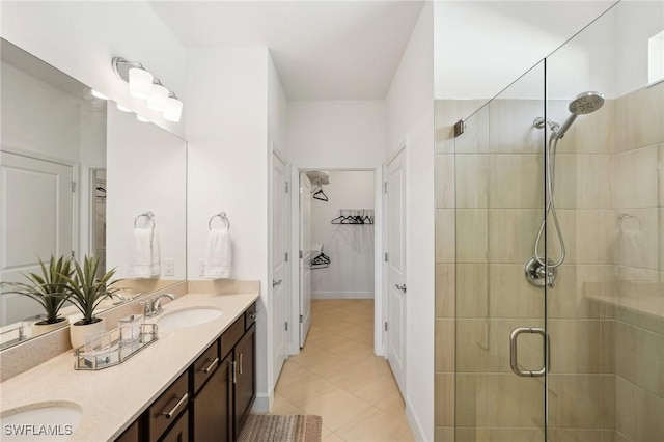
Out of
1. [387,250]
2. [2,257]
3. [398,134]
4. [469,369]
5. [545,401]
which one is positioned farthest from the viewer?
[387,250]

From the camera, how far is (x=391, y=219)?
9.11 ft

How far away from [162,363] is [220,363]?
45 cm

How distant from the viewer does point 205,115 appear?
7.25 feet

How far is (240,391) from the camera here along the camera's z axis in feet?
5.86

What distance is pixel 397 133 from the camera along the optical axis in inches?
96.9

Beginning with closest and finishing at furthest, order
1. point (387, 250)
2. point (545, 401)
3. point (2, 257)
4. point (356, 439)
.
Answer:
point (2, 257) → point (545, 401) → point (356, 439) → point (387, 250)

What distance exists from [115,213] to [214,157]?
2.70 ft

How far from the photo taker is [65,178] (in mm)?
1251

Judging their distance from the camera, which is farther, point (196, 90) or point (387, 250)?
point (387, 250)

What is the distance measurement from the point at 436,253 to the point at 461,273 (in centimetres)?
18

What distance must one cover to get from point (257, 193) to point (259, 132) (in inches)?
18.1

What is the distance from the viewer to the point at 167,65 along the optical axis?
6.57ft

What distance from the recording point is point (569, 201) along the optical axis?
122cm

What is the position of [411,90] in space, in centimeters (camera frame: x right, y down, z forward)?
(57, -93, 208)

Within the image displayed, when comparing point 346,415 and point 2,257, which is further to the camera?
point 346,415

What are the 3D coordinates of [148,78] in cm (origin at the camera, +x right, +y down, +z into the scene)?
(-105, -82, 167)

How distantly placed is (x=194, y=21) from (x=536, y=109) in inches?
82.0

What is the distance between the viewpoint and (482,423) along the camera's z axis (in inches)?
60.7

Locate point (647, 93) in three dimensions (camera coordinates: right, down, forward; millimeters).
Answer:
(1058, -426, 972)

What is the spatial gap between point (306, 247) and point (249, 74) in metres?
1.95

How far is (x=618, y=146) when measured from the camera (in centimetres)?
107

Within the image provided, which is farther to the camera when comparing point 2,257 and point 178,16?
point 178,16
